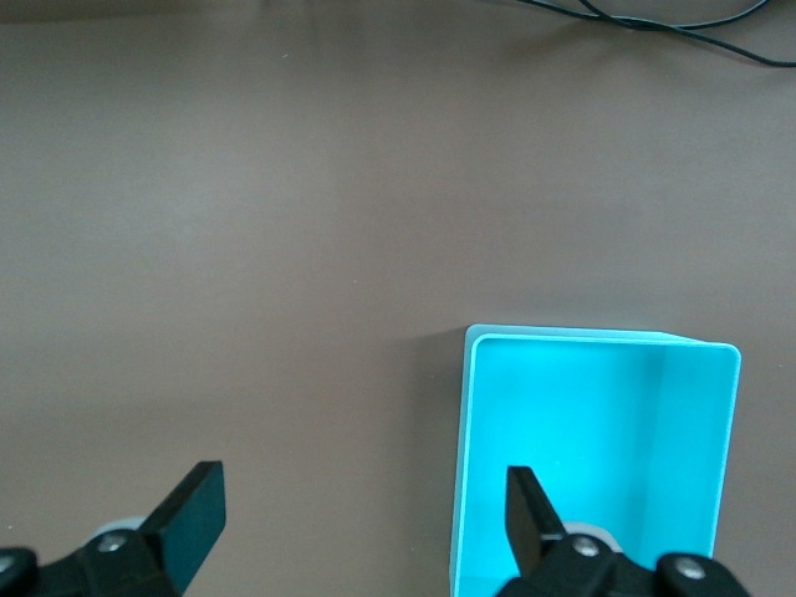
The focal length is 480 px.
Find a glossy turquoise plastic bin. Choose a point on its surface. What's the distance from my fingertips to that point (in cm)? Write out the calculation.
Where the fingertips would meet: pixel (369, 475), depth ≈ 16.4 cm
Glossy turquoise plastic bin: pixel (617, 417), depth ≈ 53.3 cm
Ahead = object depth − fingertip depth = 53.3 − 16.4 = 36.9 cm
Right of the fingertips ≈ 25.2 cm
Down from the fingertips ≈ 7.0 cm
Straight-line distance = √(ahead² + right² + down²) = √(36.9² + 25.2² + 7.0²) = 45.2 cm
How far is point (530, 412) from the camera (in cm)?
53.2
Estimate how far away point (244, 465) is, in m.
0.54
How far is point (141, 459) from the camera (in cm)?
53.5
